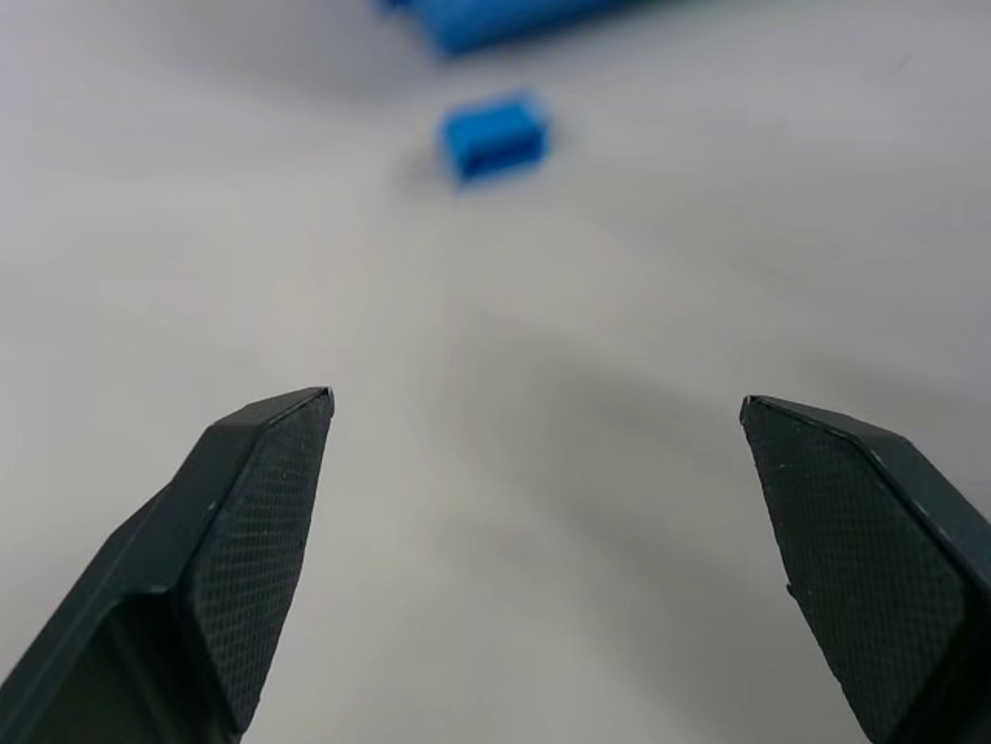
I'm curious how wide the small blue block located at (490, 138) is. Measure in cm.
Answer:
Looks like 3.5 cm.
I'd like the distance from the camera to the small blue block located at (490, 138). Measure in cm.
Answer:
The depth is 20.5 cm.
